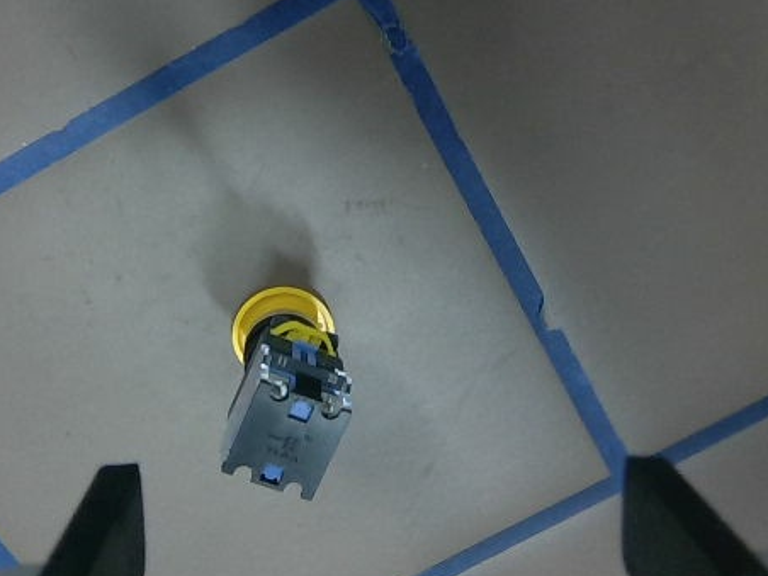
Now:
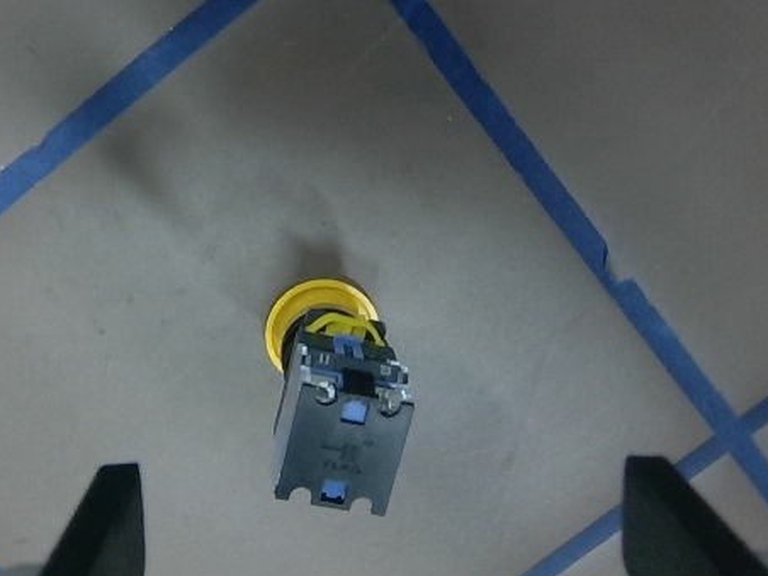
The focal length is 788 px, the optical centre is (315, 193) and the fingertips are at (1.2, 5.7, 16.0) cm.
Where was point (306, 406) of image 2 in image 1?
[261, 400]
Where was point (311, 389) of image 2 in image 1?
[267, 386]
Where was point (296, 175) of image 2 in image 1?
[282, 193]
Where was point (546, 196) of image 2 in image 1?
[497, 245]
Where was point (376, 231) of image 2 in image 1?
[344, 253]
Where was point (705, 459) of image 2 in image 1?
[599, 496]
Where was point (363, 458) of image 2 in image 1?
[301, 450]
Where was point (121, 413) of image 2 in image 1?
[94, 375]
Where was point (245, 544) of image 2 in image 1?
[184, 506]
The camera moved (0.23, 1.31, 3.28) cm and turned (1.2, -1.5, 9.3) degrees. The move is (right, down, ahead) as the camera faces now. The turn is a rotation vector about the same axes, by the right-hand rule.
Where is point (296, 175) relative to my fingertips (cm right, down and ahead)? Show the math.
Same point in image 1: (282, 193)
Lens distortion: small
Without the rotation = (282, 193) rotated by (-1.2, 1.5, -9.3) degrees = (304, 213)
Parallax in y = 213 - 175 = 38 px
Pixels from centre = 213 - 193 = 20 px
Depth = (focal length * move down - pixels from centre * move ahead) / parallax = (788 * 1.31 - 20 * 3.28) / 38 = (1032.28 - 65.6) / 38 = 966.68 / 38 = 25.4 cm
Right of the camera = (x - centre x) * depth / focal length = (296 - 315) * 25.4 / 788 = -0.6 cm
Down from the camera = (y - centre y) * depth / focal length = (175 - 193) * 25.4 / 788 = -0.6 cm
From the fingertips = (right, down, depth) - fingertips = (-0.6, -0.6, 25.4) - (1.2, 5.7, 16.0) = (-1.8, -6.3, 9.4) cm
Would closing now pinch that exact spot? no
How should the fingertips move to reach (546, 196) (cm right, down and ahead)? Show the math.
Same point in image 1: (497, 245)
Lens distortion: small
Without the rotation = (497, 245) rotated by (-1.2, 1.5, -9.3) degrees = (526, 230)
Parallax in y = 230 - 196 = 34 px
Pixels from centre = 230 - 193 = 37 px
Depth = (focal length * move down - pixels from centre * move ahead) / parallax = (788 * 1.31 - 37 * 3.28) / 34 = (1032.28 - 121.36) / 34 = 910.92 / 34 = 26.8 cm
Right of the camera = (x - centre x) * depth / focal length = (546 - 315) * 26.8 / 788 = 7.9 cm
Down from the camera = (y - centre y) * depth / focal length = (196 - 193) * 26.8 / 788 = 0.1 cm
From the fingertips = (right, down, depth) - fingertips = (7.9, 0.1, 26.8) - (1.2, 5.7, 16.0) = (6.7, -5.6, 10.8) cm
Would closing now pinch that exact spot? no
